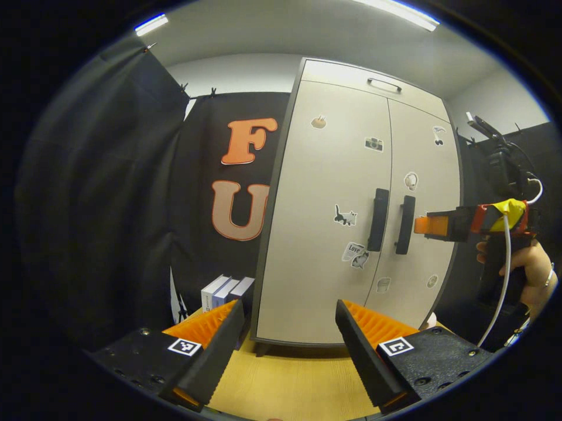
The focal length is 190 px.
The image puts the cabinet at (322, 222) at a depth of 40.7 centimetres.
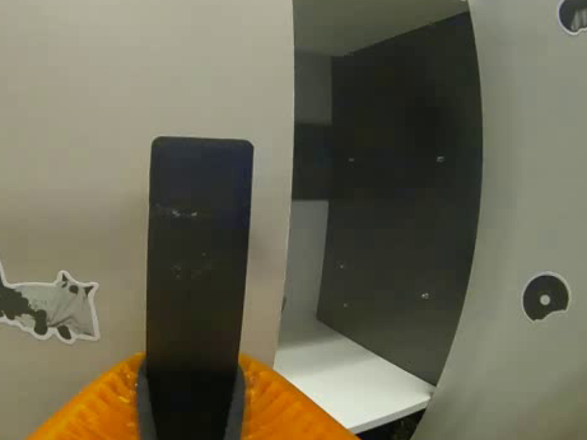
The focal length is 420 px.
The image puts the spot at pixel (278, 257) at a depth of 20.4 centimetres.
